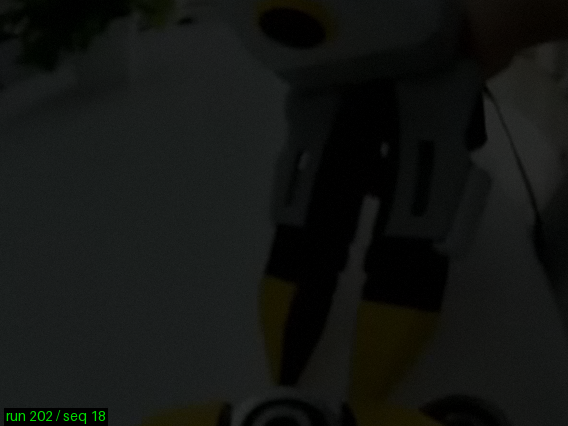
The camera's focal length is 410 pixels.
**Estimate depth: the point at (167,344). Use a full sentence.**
The point at (167,344) is at a depth of 18 cm.

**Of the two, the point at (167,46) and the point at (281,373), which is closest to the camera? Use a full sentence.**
Measured from the camera, the closer of the point at (167,46) and the point at (281,373) is the point at (281,373).

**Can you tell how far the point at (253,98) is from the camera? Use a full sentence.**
The depth of the point at (253,98) is 52 cm.

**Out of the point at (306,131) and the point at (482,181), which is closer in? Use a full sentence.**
Between the point at (306,131) and the point at (482,181), the one more in the foreground is the point at (482,181).

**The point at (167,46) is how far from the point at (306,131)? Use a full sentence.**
Between the point at (306,131) and the point at (167,46), the distance is 107 cm.

